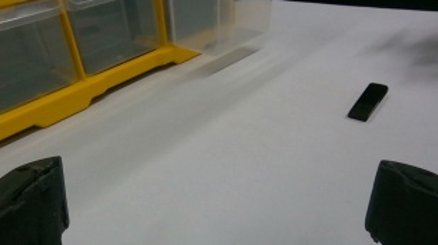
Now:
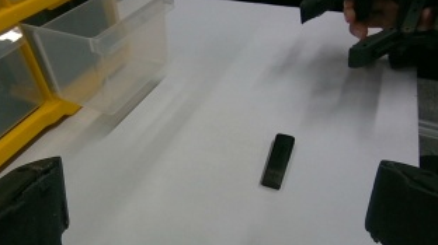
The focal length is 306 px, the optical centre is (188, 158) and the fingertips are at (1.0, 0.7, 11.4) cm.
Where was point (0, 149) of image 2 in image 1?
[121, 69]
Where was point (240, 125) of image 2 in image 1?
[332, 80]
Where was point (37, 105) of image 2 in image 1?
[153, 48]
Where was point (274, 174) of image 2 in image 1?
[362, 107]
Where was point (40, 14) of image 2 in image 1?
out of view
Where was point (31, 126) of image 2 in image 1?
[147, 60]
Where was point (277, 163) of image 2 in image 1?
[367, 100]
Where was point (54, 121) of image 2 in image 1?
[164, 63]
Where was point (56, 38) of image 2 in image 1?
out of view
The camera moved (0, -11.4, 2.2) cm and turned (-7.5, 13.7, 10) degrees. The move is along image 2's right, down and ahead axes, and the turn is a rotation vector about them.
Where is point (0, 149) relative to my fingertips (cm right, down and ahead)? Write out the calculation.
Match in image 1: (121, 69)
Lens distortion: small
With the camera's turn undone = (121, 69) rotated by (7.5, -13.7, -10) degrees = (12, 35)
Disparity in y = 35 − 149 = -114 px
Pixels from centre = 35 − 158 = -123 px
Depth = (focal length × move down − pixels from centre × move ahead) / disparity = (306 × (-11.4) − (-123) × 2.2) / (-114) = (-3488.4 − (-270.6)) / (-114) = -3217.8 / (-114) = 28.2 cm
Right of the camera ≈ -17.5 cm
Down from the camera ≈ -0.9 cm
From the fingertips = (right, down, depth) − fingertips = (-17.5, -0.9, 28.2) − (1.0, 0.7, 11.4) = (-18.5, -1.6, 16.8) cm
Between the fingers? no
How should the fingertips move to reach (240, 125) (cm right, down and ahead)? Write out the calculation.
Match in image 1: (332, 80)
Lens distortion: small
With the camera's turn undone = (332, 80) rotated by (7.5, -13.7, -10) degrees = (237, 26)
Disparity in y = 26 − 125 = -99 px
Pixels from centre = 26 − 158 = -132 px
Depth = (focal length × move down − pixels from centre × move ahead) / disparity = (306 × (-11.4) − (-132) × 2.2) / (-99) = (-3488.4 − (-290.4)) / (-99) = -3198 / (-99) = 32.3 cm
Right of the camera = (x − centre x) × depth / focal length = (240 − 188) × 32.3 / 306 = 5.5 cm
Down from the camera = (y − centre y) × depth / focal length = (125 − 158) × 32.3 / 306 = -3.5 cm
From the fingertips = (right, down, depth) − fingertips = (5.5, -3.5, 32.3) − (1.0, 0.7, 11.4) = (4.5, -4.2, 20.9) cm
Between the fingers? no
